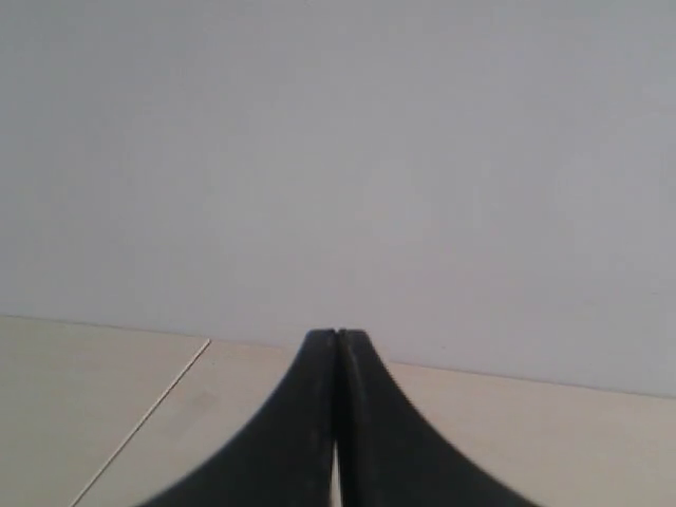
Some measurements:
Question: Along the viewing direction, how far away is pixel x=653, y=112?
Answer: Approximately 0.518 meters.

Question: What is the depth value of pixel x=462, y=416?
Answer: Estimated at 0.630 meters.

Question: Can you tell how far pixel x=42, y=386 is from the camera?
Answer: Looks like 0.702 meters.

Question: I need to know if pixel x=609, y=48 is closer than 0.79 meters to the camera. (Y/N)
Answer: Y

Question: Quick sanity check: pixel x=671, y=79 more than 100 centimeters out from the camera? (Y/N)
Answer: N

